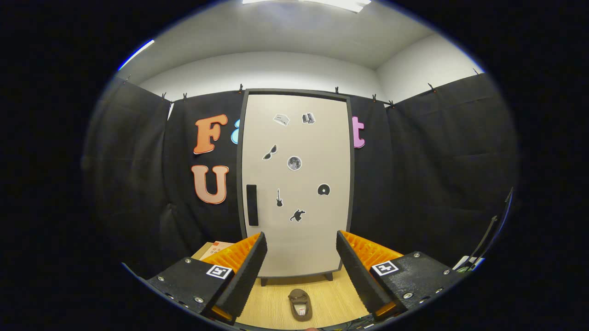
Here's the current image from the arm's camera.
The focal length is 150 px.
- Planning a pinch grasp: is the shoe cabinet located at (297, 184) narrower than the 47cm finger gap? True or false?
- true
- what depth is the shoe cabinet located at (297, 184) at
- around 456mm
